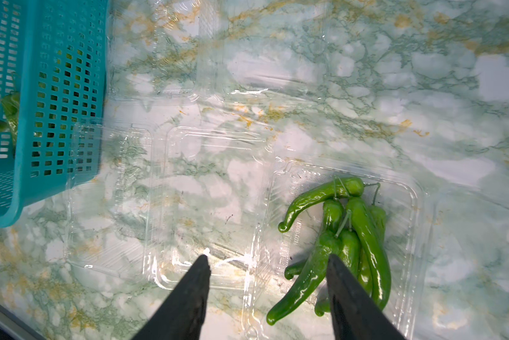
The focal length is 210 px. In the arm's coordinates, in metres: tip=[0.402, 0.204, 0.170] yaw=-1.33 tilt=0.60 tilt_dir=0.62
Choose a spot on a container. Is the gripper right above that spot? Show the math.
Container: pixel (304, 172)
Spot straight below the gripper: (293, 208)
Gap right in the image: about 0.012 m
Gap up in the image: about 0.036 m
Image right, in the arm's axes = (cos(yaw), sin(yaw)) = (cos(-1.33), sin(-1.33)) = (0.238, -0.971)
Image up, in the arm's axes = (-sin(yaw), cos(yaw)) = (0.971, 0.238)
Move = gap right * image right + gap up * image up = 0.012 * (0.238, -0.971) + 0.036 * (0.971, 0.238) = (0.038, -0.003) m
Target = tip + move = (0.402, 0.204) + (0.038, -0.003) = (0.440, 0.201) m
Length of the move = sqrt(0.038^2 + (-0.003)^2) = 0.038 m
Lined up (within 0.02 m)? 0.038 >= 0.02, so no
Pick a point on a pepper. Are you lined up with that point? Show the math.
Pepper: pixel (335, 188)
Spot straight below the gripper: (293, 208)
Gap right in the image: about 0.044 m
Gap up in the image: about 0.021 m
Image right, in the arm's axes = (cos(yaw), sin(yaw)) = (cos(-1.33), sin(-1.33)) = (0.238, -0.971)
Image up, in the arm's axes = (-sin(yaw), cos(yaw)) = (0.971, 0.238)
Move = gap right * image right + gap up * image up = 0.044 * (0.238, -0.971) + 0.021 * (0.971, 0.238) = (0.031, -0.038) m
Target = tip + move = (0.402, 0.204) + (0.031, -0.038) = (0.433, 0.166) m
Length of the move = sqrt(0.031^2 + (-0.038)^2) = 0.049 m
Lined up (within 0.02 m)? 0.049 >= 0.02, so no
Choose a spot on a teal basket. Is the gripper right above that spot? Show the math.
Teal basket: pixel (35, 52)
Spot straight below the gripper: (293, 208)
Gap right in the image: about -0.265 m
Gap up in the image: about 0.154 m
Image right, in the arm's axes = (cos(yaw), sin(yaw)) = (cos(-1.33), sin(-1.33)) = (0.238, -0.971)
Image up, in the arm's axes = (-sin(yaw), cos(yaw)) = (0.971, 0.238)
Move = gap right * image right + gap up * image up = -0.265 * (0.238, -0.971) + 0.154 * (0.971, 0.238) = (0.086, 0.294) m
Target = tip + move = (0.402, 0.204) + (0.086, 0.294) = (0.488, 0.498) m
Length of the move = sqrt(0.086^2 + 0.294^2) = 0.306 m
Lined up (within 0.02 m)? 0.306 >= 0.02, so no
